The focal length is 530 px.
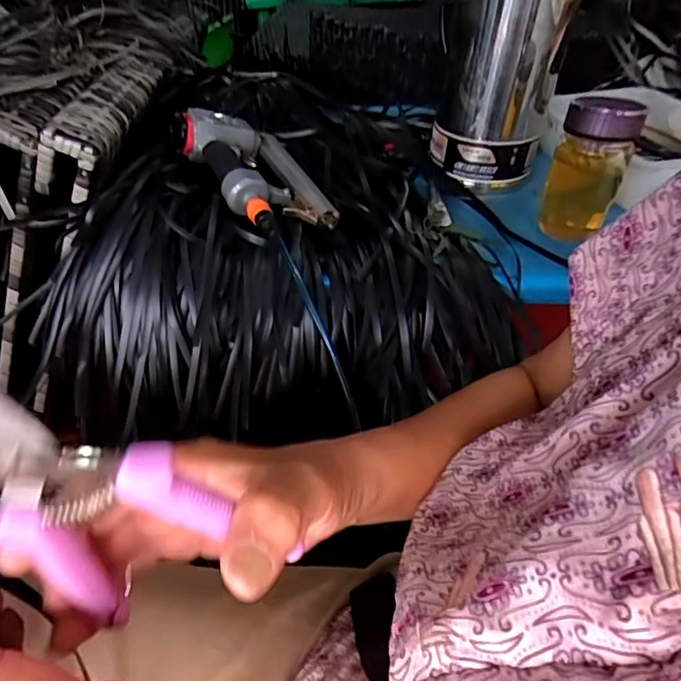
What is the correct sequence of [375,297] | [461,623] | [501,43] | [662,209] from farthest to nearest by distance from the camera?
1. [501,43]
2. [375,297]
3. [662,209]
4. [461,623]

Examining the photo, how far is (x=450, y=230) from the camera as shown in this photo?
673mm

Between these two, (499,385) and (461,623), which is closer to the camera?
(461,623)

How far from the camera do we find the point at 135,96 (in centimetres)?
67.3

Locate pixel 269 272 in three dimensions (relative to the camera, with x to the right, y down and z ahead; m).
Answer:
(-0.083, -0.078, 0.594)

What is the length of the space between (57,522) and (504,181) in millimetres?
765

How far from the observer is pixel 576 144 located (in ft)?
2.063

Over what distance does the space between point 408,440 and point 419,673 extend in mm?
137

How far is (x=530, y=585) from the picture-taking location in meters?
0.171

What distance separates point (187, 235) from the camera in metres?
0.579

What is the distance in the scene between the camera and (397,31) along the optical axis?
102.5cm

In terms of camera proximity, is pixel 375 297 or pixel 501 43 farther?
pixel 501 43

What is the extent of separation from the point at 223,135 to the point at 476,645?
0.680m

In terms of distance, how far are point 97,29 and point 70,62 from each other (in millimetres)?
145

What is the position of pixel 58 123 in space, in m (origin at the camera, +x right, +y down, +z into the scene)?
(-0.321, -0.249, 0.560)

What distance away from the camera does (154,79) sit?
29.36 inches

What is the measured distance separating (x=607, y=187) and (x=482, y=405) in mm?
422

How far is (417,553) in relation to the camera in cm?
24.5

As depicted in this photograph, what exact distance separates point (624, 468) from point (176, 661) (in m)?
0.305

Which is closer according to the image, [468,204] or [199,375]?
[199,375]

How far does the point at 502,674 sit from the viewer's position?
16.2 centimetres

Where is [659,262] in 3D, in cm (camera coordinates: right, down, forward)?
(14.2, -3.6, 25.7)

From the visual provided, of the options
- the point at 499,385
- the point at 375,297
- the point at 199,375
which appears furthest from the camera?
the point at 375,297
